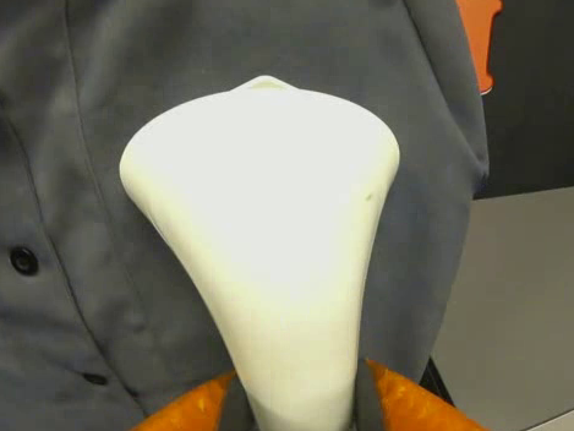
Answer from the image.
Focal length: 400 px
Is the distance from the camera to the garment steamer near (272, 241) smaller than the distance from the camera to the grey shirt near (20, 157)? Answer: yes
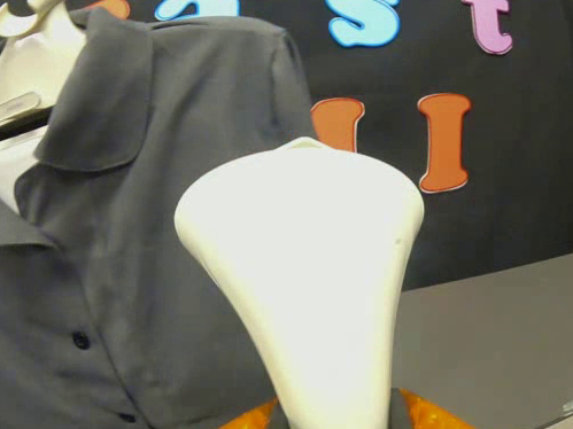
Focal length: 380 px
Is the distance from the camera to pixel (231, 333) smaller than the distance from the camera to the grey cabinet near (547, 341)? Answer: yes
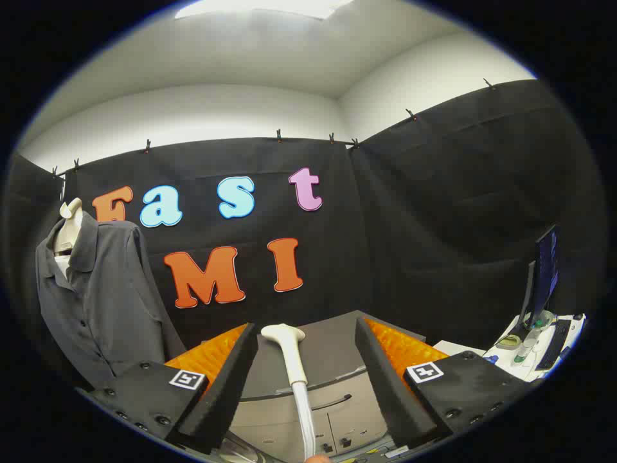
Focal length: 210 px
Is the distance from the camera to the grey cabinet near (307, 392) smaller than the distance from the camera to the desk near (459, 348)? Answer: yes
